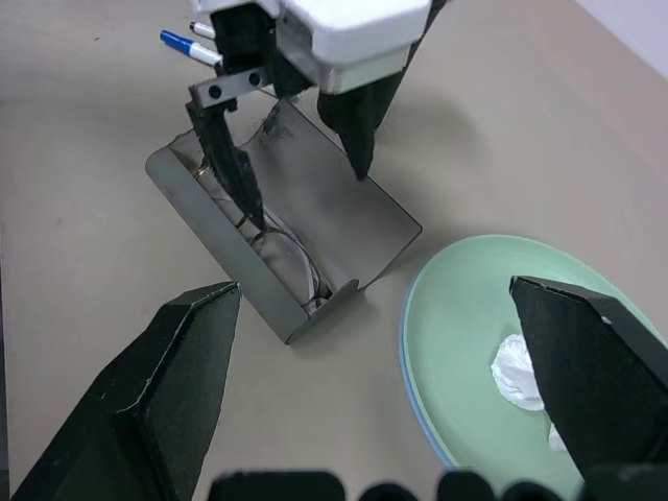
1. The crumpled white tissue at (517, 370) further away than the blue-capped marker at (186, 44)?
nope
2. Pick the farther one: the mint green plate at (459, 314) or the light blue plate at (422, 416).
The mint green plate is farther.
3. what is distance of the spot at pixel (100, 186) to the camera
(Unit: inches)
Roughly 10.6 inches from the viewpoint.
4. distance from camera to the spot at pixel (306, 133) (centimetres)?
The spot at pixel (306, 133) sits about 29.3 centimetres away.
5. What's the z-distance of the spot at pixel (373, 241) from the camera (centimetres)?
Roughly 26.7 centimetres.
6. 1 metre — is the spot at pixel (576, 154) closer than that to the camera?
yep
